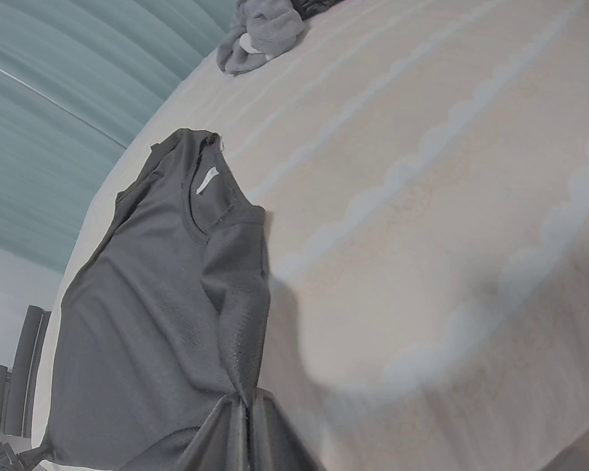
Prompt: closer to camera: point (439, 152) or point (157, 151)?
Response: Point (439, 152)

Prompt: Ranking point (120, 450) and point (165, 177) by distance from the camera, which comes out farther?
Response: Point (165, 177)

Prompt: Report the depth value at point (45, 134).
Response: Around 0.975m

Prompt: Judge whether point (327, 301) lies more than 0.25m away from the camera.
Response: No

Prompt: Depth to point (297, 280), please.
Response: Around 0.127m

